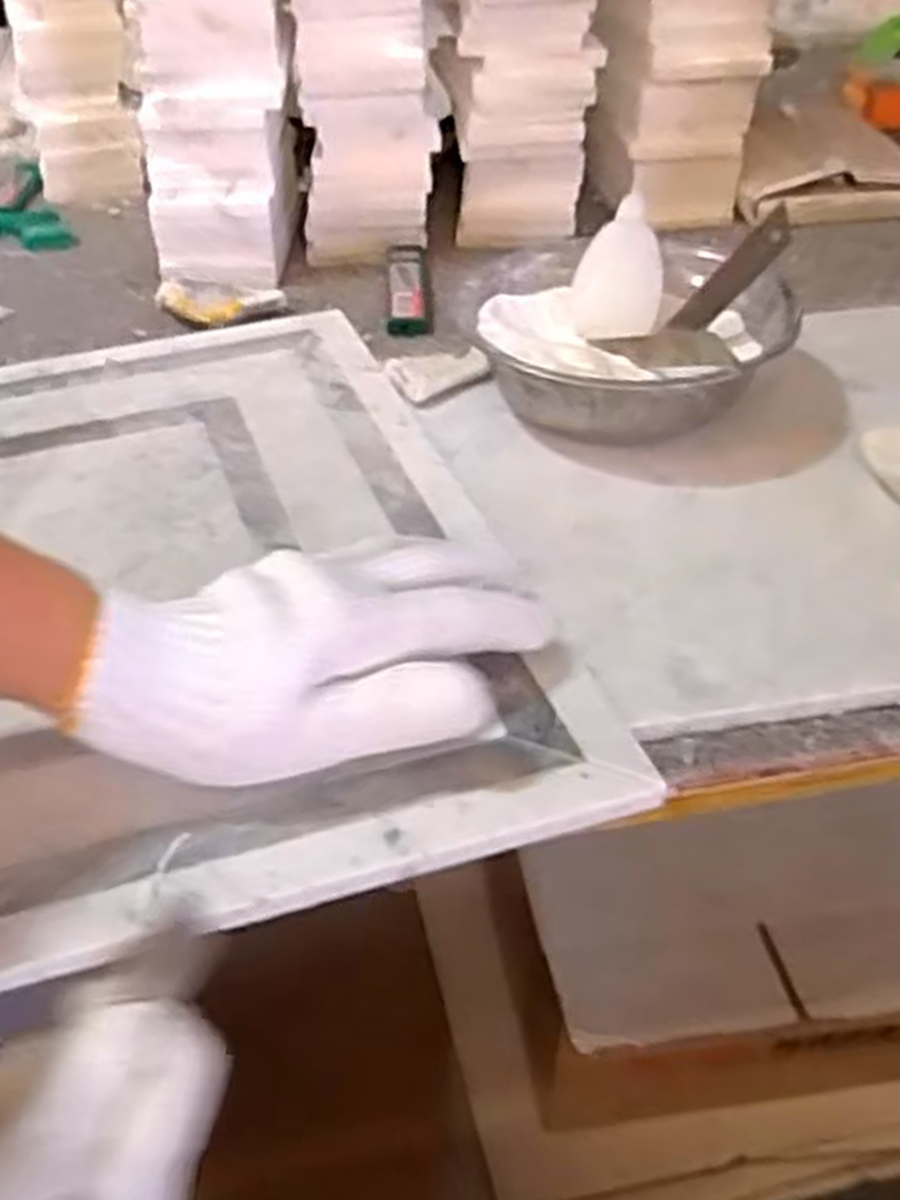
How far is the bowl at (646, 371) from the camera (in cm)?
55.6
